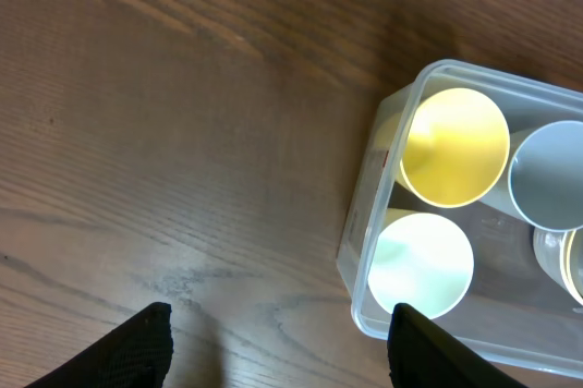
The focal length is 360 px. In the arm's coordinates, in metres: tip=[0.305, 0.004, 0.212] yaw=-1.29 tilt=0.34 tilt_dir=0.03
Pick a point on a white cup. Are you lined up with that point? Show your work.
White cup: pixel (557, 190)
Going straight down, the gripper lands at: (252, 202)
Error right in the image ≈ 0.231 m
Error up in the image ≈ 0.019 m
Image right, in the arm's axes = (cos(yaw), sin(yaw)) = (cos(-1.29), sin(-1.29)) = (0.277, -0.961)
Image up, in the arm's axes = (-sin(yaw), cos(yaw)) = (0.961, 0.277)
Move = error right · image right + error up · image up = 0.231 · (0.277, -0.961) + 0.019 · (0.961, 0.277) = (0.082, -0.217) m
Goal = tip + move = (0.305, 0.004) + (0.082, -0.217) = (0.387, -0.213) m
Length of the move = √(0.082² + (-0.217)²) = 0.232 m
Lined up (within 0.02 m)? 0.232 ≥ 0.02, so no
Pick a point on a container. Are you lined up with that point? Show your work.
Container: pixel (518, 319)
Going straight down, the gripper lands at: (252, 202)
Error right in the image ≈ 0.267 m
Error up in the image ≈ -0.120 m
Image right, in the arm's axes = (cos(yaw), sin(yaw)) = (cos(-1.29), sin(-1.29)) = (0.277, -0.961)
Image up, in the arm's axes = (-sin(yaw), cos(yaw)) = (0.961, 0.277)
Move = error right · image right + error up · image up = 0.267 · (0.277, -0.961) + (-0.120) · (0.961, 0.277) = (-0.041, -0.290) m
Goal = tip + move = (0.305, 0.004) + (-0.041, -0.290) = (0.264, -0.286) m
Length of the move = √((-0.041)² + (-0.290)²) = 0.293 m
Lined up (within 0.02 m)? 0.293 ≥ 0.02, so no
